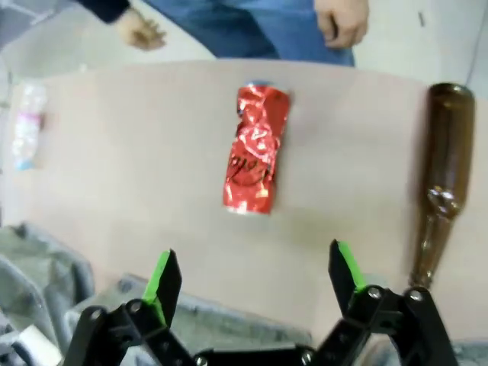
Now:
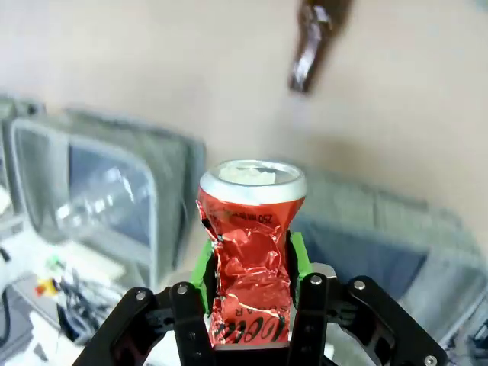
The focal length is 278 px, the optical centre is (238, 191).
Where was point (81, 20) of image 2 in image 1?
[115, 173]
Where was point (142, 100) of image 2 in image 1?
[219, 302]
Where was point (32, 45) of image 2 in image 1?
[50, 182]
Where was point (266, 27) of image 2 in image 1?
[391, 229]
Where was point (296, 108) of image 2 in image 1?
hidden
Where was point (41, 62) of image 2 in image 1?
[65, 211]
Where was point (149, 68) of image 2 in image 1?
[228, 265]
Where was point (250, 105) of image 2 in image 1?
hidden
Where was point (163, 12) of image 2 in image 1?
hidden
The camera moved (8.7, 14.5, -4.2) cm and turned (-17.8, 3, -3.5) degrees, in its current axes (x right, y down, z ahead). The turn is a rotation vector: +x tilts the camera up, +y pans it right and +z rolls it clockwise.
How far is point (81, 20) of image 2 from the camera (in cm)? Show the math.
Same point in image 1: (115, 173)
Lens distortion: too large to triangulate
Depth by eye ≈ 33.7 cm
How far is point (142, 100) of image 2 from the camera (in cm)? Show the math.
Same point in image 1: (219, 302)
Lens distortion: too large to triangulate
Depth by eye ≈ 33.8 cm
